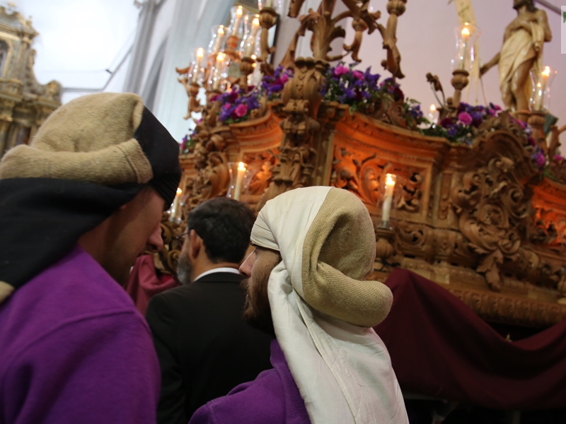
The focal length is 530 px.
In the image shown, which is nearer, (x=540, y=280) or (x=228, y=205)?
(x=228, y=205)

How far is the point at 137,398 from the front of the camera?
76 centimetres

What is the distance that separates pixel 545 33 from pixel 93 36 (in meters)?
17.3

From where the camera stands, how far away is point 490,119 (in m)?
4.23

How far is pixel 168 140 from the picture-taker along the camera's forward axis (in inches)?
41.7

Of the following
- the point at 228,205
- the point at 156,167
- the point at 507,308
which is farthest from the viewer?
the point at 507,308

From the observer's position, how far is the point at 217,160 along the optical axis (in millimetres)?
4491

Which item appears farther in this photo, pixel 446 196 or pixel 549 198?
pixel 549 198

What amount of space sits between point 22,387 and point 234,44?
16.9 feet

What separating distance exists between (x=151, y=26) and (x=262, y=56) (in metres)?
13.5

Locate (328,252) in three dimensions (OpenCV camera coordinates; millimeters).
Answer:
(111, 99, 1304)

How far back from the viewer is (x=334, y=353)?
49.3 inches

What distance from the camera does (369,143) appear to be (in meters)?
3.92

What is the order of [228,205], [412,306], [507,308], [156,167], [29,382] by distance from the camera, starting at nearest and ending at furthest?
[29,382], [156,167], [228,205], [412,306], [507,308]

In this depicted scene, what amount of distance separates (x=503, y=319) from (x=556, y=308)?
0.56 meters

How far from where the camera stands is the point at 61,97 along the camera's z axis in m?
20.6

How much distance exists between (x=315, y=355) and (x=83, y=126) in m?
0.70

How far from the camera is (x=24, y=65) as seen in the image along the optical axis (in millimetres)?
20818

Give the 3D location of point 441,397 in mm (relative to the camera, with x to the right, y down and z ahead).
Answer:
(879, 1032, 2969)

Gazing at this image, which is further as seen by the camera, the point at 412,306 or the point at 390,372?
the point at 412,306

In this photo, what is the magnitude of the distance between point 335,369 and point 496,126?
354 centimetres

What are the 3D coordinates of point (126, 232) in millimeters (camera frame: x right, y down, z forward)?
(-296, 38, 1013)

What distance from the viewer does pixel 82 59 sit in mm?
19887
